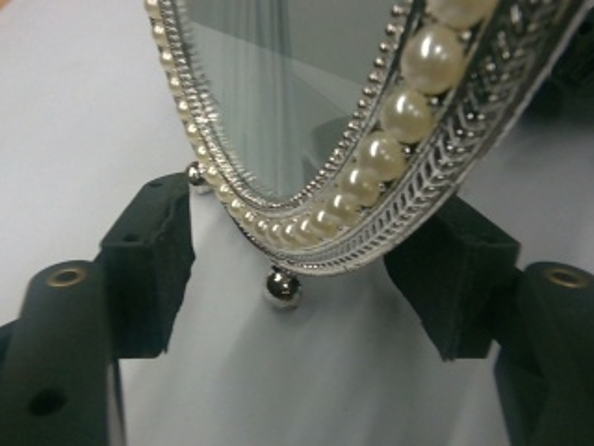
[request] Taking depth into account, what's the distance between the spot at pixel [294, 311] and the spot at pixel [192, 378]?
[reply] The direct distance between the spot at pixel [294, 311] and the spot at pixel [192, 378] works out to 3.6 cm.
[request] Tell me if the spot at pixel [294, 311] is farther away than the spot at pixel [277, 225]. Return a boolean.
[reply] true
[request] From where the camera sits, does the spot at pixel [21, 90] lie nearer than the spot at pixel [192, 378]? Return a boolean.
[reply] false
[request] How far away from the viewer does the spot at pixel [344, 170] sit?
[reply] The distance from the camera to the spot at pixel [344, 170] is 6.6 cm.
